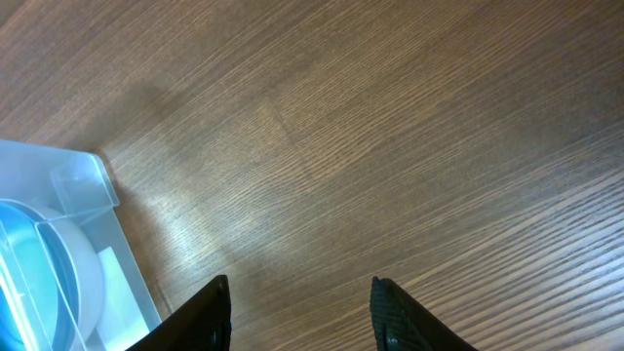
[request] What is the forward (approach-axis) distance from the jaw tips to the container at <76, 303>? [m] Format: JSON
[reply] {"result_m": 0.148}
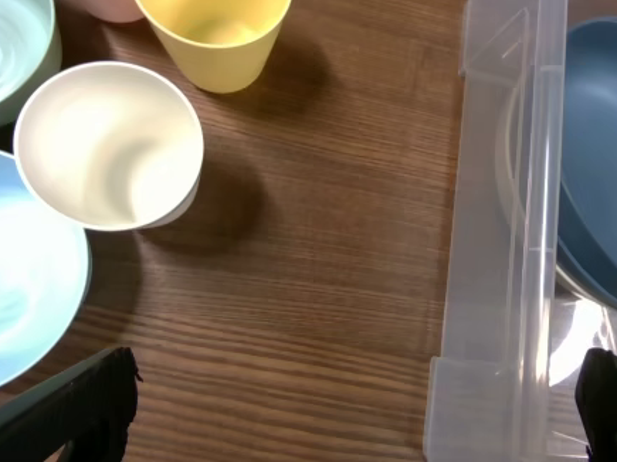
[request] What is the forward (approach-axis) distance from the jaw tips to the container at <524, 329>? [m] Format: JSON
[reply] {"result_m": 0.069}
